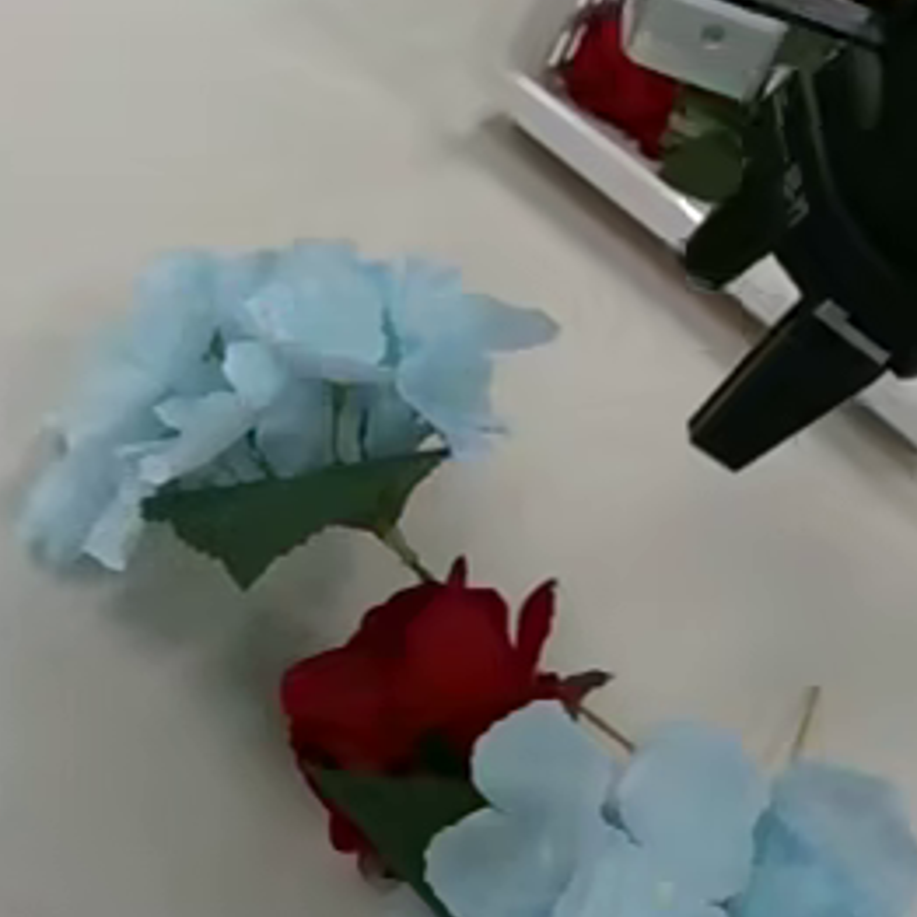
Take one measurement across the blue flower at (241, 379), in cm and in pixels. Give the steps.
Real span ≈ 12.9 cm
Edges: (58, 439), (491, 299)
Span in pixels = sqrt((491 - 58)^2 + (439 - 299)^2) = 455 px
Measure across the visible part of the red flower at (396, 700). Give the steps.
Real span ≈ 8.2 cm
Edges: (297, 756), (553, 612)
Span in pixels = sqrt((553 - 297)^2 + (756 - 612)^2) = 294 px
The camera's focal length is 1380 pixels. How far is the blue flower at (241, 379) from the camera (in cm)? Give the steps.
Depth = focal length * real span / span in pixels = 1380 * 12.9 / 455 = 39.1 cm
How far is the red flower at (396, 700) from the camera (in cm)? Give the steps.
Depth = focal length * real span / span in pixels = 1380 * 8.2 / 294 = 38.5 cm
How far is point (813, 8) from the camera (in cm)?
38.0
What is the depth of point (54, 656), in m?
0.379
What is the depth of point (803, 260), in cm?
37.9
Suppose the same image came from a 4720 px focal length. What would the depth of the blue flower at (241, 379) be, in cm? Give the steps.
Depth = focal length * real span / span in pixels = 4720 * 12.9 / 455 = 133.8 cm
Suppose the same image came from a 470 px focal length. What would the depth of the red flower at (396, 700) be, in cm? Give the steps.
Depth = focal length * real span / span in pixels = 470 * 8.2 / 294 = 13.1 cm
